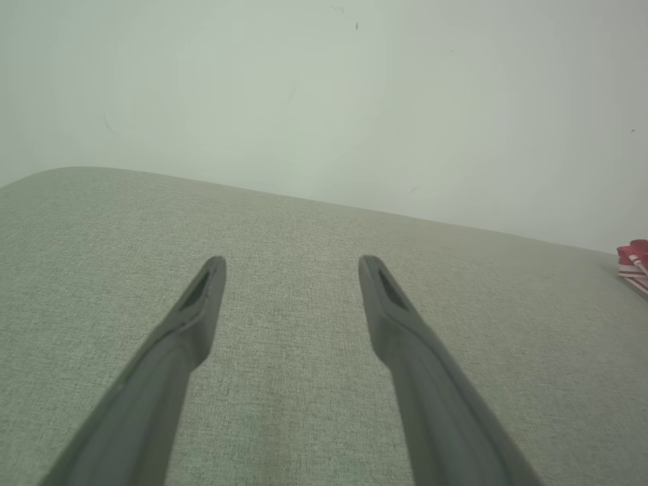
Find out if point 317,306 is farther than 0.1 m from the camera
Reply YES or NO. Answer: YES.
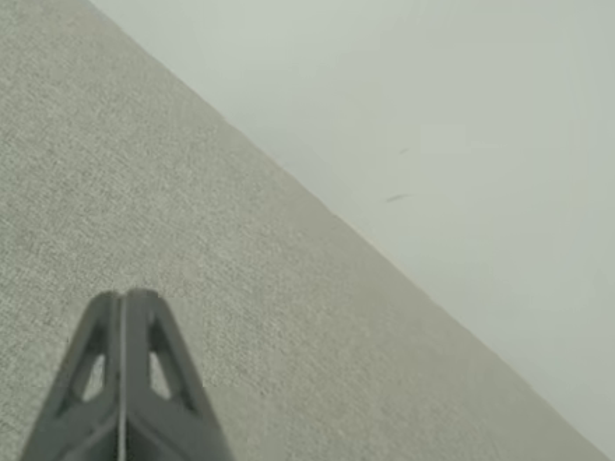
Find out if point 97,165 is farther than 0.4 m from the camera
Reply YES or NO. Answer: NO.
